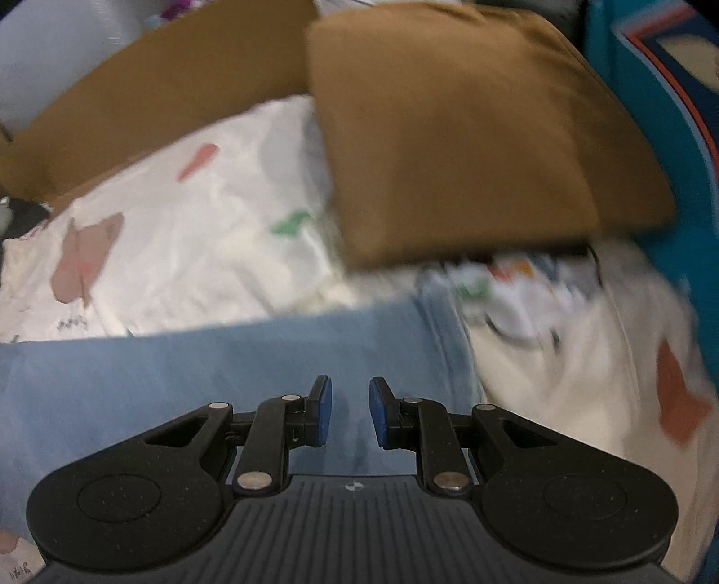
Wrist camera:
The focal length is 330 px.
What's the length of the vector from the point at (335, 278) to the point at (598, 217), in cm? Roughly 20 cm.
The point at (344, 139) from the point at (502, 455), distance, in cm? Roughly 22 cm.
When you look at this photo, can you tell me which of the two, the point at (502, 455) or the point at (335, 278), is positioned farther away from the camera that took it? The point at (335, 278).
Quick one: depth of the point at (554, 305), in cm? Roughly 21 cm.
Please identify which of the point at (330, 243) and the point at (598, 217) is nearest the camera. The point at (598, 217).
Please tell me the depth of the point at (344, 139) as seen from the camera. Use cm. Roughly 22 cm.
